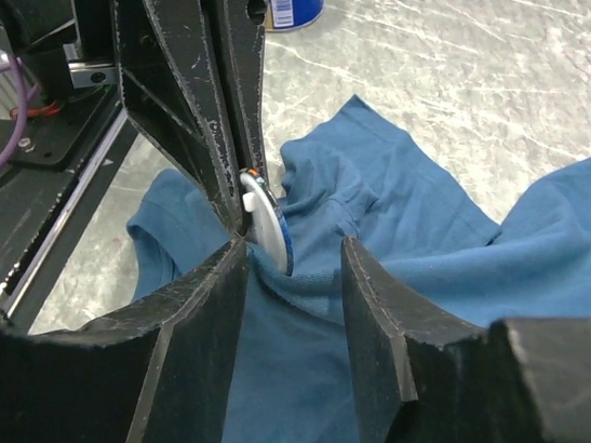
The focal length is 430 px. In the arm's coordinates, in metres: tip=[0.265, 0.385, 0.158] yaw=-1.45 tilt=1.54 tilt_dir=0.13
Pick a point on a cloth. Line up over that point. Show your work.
Cloth: at (564, 256)
Spot straight below the gripper: (292, 246)
Offset right in the image ≈ 0.181 m
Offset up in the image ≈ 0.071 m (measured in the arm's xy plane; from this camera angle, the point appears below the landing spot)
Image right, in the arm's axes = (cos(yaw), sin(yaw)) = (cos(-1.45), sin(-1.45)) = (0.121, -0.993)
Image up, in the arm's axes = (-sin(yaw), cos(yaw)) = (0.993, 0.121)
Move = offset right × image right + offset up × image up = 0.181 × (0.121, -0.993) + 0.071 × (0.993, 0.121) = (0.092, -0.171) m
Goal = tip + move = (0.265, 0.385) + (0.092, -0.171) = (0.357, 0.214) m
Length of the move = √(0.092² + (-0.171)²) = 0.194 m
Lined up already (within 0.02 m)? 0.194 ≥ 0.02, so no
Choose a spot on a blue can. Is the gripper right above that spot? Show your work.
Blue can: at (295, 7)
Spot straight below the gripper: (292, 246)
Offset right in the image ≈ -0.014 m
Offset up in the image ≈ 0.367 m
Image right, in the arm's axes = (cos(yaw), sin(yaw)) = (cos(-1.45), sin(-1.45)) = (0.121, -0.993)
Image up, in the arm's axes = (-sin(yaw), cos(yaw)) = (0.993, 0.121)
Move = offset right × image right + offset up × image up = -0.014 × (0.121, -0.993) + 0.367 × (0.993, 0.121) = (0.363, 0.058) m
Goal = tip + move = (0.265, 0.385) + (0.363, 0.058) = (0.628, 0.443) m
Length of the move = √(0.363² + 0.058²) = 0.368 m
Lined up (within 0.02 m)? 0.368 ≥ 0.02, so no
